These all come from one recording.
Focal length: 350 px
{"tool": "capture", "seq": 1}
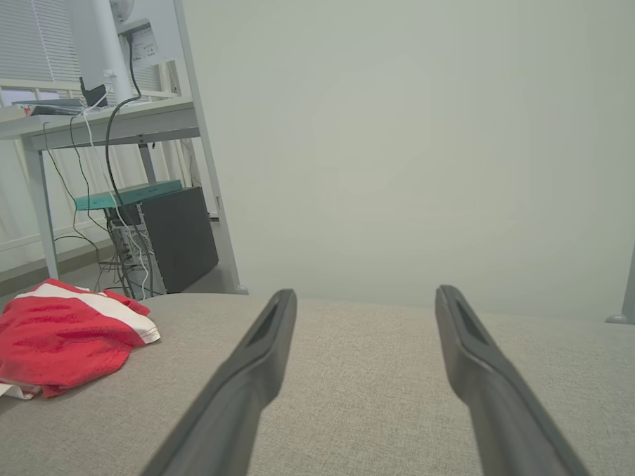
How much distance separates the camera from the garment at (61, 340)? 16.5 in
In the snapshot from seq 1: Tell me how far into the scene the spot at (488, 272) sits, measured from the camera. 27.7 in
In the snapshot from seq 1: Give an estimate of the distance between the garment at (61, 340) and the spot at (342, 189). 22.4 in
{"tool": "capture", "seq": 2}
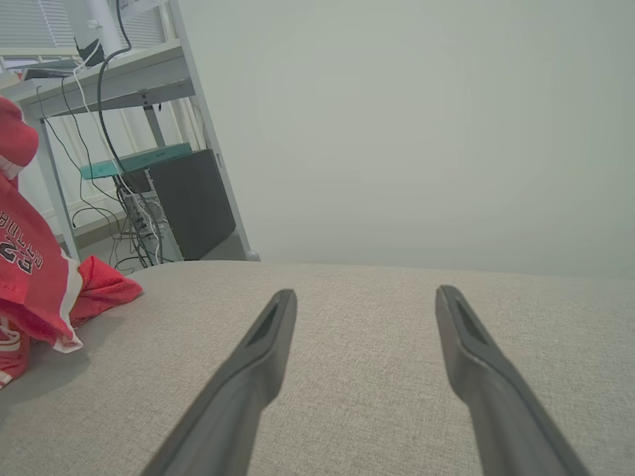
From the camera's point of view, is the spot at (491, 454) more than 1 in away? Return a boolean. true
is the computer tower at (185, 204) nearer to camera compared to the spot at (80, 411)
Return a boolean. false
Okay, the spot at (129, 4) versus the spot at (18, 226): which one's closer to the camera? the spot at (18, 226)
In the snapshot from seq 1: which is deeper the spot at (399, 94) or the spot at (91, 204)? the spot at (91, 204)
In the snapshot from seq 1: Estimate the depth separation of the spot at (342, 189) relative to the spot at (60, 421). 17.7 in
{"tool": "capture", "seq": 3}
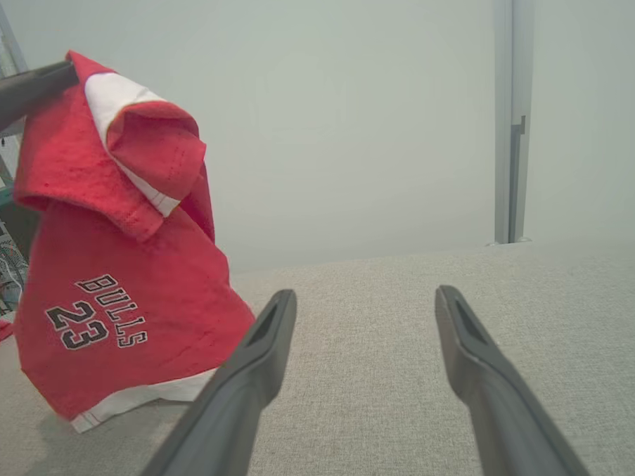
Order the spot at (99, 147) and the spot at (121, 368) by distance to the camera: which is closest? the spot at (99, 147)
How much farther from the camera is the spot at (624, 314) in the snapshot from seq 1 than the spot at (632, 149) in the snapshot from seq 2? 4.8 in
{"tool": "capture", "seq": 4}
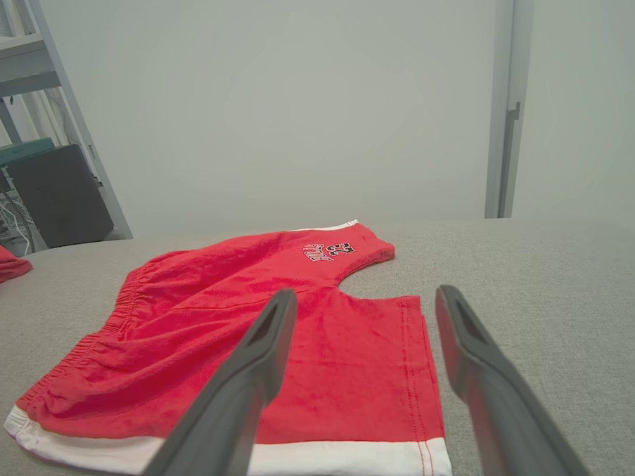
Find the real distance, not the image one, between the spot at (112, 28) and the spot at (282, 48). 14.5 in
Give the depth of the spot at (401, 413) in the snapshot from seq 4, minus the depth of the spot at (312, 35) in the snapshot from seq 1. -20.9 in
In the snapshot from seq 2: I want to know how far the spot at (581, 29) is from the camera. 18.4 in
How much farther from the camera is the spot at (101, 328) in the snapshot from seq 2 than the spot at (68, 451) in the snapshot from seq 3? 6.0 in
